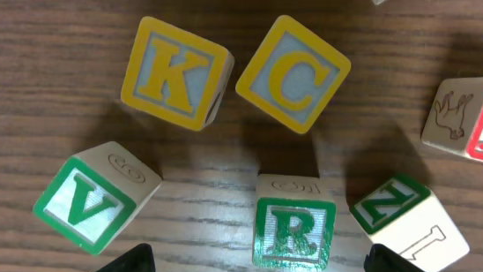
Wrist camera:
Width-wise, the block seen at (297, 70) comes in at 29 millimetres.
The distance between the lens and the yellow-faced cube seen at (180, 64) is 95 millimetres.
